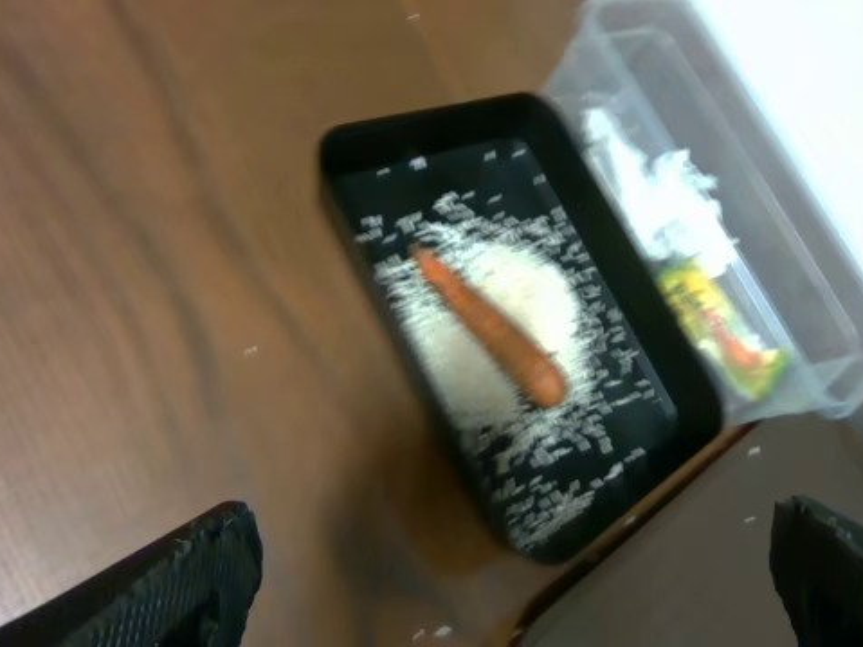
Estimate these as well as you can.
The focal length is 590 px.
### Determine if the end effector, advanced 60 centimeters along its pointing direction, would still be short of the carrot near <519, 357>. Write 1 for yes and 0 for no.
0

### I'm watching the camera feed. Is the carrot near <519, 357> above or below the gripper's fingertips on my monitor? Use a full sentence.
In the shot, the carrot near <519, 357> is above the gripper's fingertips.

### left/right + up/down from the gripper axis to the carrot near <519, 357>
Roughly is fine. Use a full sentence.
To center the carrot near <519, 357> on the tool axis, the gripper moves 1 centimeter to the right and 10 centimeters down.

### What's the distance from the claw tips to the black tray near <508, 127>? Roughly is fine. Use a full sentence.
Distance from the claw tips to the black tray near <508, 127> is estimated at 38 centimeters.

